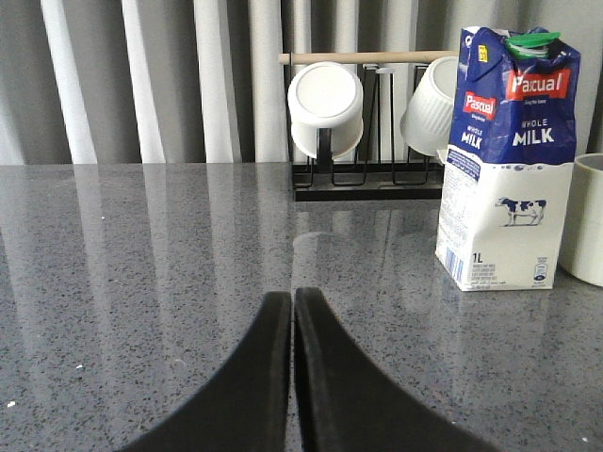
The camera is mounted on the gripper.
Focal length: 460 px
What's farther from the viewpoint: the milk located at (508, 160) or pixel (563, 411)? milk located at (508, 160)
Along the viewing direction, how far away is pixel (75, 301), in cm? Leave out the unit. 37.1
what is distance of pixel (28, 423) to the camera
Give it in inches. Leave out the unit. 10.0
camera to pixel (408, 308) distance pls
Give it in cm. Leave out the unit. 35.2
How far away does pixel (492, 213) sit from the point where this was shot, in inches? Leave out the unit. 13.6
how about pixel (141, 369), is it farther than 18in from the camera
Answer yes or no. no
